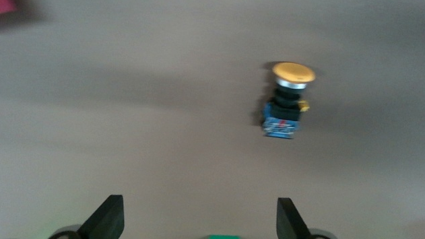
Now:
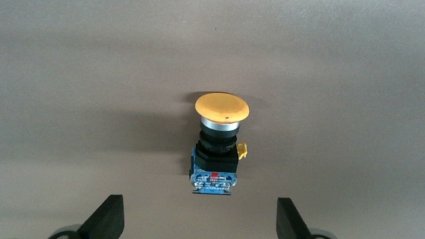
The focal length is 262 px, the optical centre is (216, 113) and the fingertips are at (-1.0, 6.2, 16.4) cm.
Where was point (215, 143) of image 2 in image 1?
[286, 97]
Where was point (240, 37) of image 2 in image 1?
[311, 22]
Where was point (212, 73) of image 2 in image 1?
[286, 48]
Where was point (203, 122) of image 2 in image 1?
[278, 82]
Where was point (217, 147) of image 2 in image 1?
[287, 100]
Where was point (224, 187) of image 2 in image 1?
[288, 132]
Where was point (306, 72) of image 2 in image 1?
[357, 49]
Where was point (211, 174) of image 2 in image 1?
[279, 121]
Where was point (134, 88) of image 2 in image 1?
[228, 57]
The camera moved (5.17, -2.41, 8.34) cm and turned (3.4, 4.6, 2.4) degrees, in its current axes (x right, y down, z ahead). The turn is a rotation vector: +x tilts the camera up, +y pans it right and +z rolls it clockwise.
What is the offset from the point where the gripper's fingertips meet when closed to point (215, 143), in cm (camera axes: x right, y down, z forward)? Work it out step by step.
Match in image 1: (286, 97)
Lens distortion: small
With the camera's turn undone = (286, 97) rotated by (-3.4, -4.6, -2.4) degrees = (263, 110)
Parallax in x = 263 - 215 = 48 px
Pixels from centre = 263 - 216 = 47 px
Depth = (focal length · move right - pixels from centre · move ahead) / parallax = (262 · 5.17 - 47 · 8.34) / 48 = (1354.54 - 391.98) / 48 = 962.56 / 48 = 20.1 cm
Right of the camera = (x - centre x) · depth / focal length = (215 - 216) · 20.1 / 262 = -0.1 cm
Down from the camera = (y - centre y) · depth / focal length = (143 - 113) · 20.1 / 262 = 2.3 cm
From the fingertips = (right, down, depth) - fingertips = (-0.1, 2.3, 20.1) - (-1.0, 6.2, 16.4) = (0.9, -3.9, 3.7) cm
Between the fingers? no
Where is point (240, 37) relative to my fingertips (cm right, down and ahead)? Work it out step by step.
Match in image 1: (311, 22)
Lens distortion: small
With the camera's turn undone = (311, 22) rotated by (-3.4, -4.6, -2.4) degrees = (283, 38)
Parallax in x = 283 - 240 = 43 px
Pixels from centre = 283 - 216 = 67 px
Depth = (focal length · move right - pixels from centre · move ahead) / parallax = (262 · 5.17 - 67 · 8.34) / 43 = (1354.54 - 558.78) / 43 = 795.76 / 43 = 18.5 cm
Right of the camera = (x - centre x) · depth / focal length = (240 - 216) · 18.5 / 262 = 1.7 cm
Down from the camera = (y - centre y) · depth / focal length = (37 - 113) · 18.5 / 262 = -5.4 cm
From the fingertips = (right, down, depth) - fingertips = (1.7, -5.4, 18.5) - (-1.0, 6.2, 16.4) = (2.7, -11.6, 2.1) cm
Between the fingers? no
